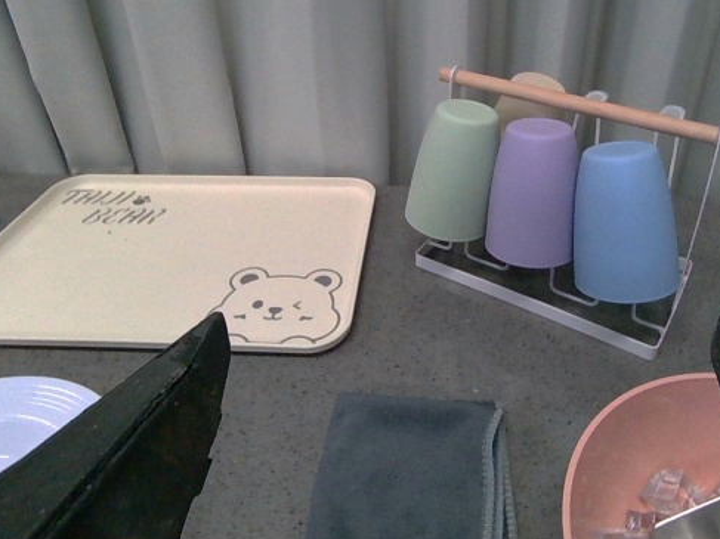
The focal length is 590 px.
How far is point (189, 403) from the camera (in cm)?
8.4
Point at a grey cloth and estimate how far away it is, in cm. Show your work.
Position in the image: (411, 471)
Opposite edges: (318, 468), (507, 468)
Size in the image = 507 - 318 = 189 px
Real size ≈ 12.2 cm
Distance from the camera = focal length × real size / size in the image = 590 × 12.2 / 189 = 38.1 cm
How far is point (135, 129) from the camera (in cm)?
70.0
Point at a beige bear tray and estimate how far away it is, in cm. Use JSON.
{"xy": [147, 256], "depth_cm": 59.0}
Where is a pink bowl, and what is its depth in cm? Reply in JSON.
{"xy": [663, 457], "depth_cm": 33.4}
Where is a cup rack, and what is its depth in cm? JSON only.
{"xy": [600, 108], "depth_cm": 46.8}
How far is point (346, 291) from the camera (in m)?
0.538
